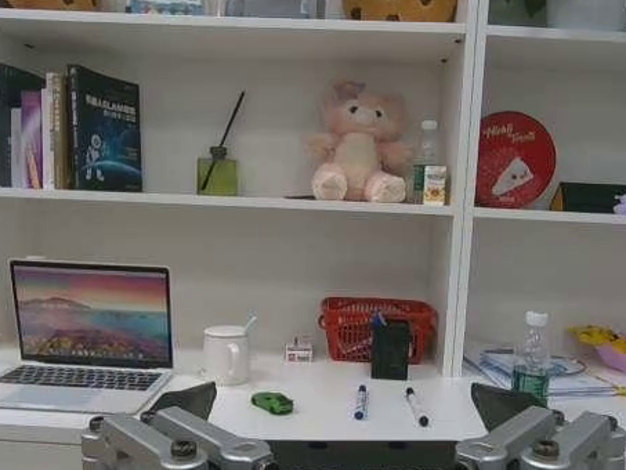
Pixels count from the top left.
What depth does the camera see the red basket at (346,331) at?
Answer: Approximately 114.9 centimetres.
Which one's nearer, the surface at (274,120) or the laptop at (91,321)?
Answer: The laptop at (91,321).
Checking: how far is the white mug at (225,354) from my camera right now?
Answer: Approximately 96.6 centimetres.
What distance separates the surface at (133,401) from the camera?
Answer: Approximately 84.6 centimetres.
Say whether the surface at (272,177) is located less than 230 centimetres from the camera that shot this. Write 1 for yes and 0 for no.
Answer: 1
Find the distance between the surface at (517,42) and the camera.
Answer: Approximately 106.8 centimetres.
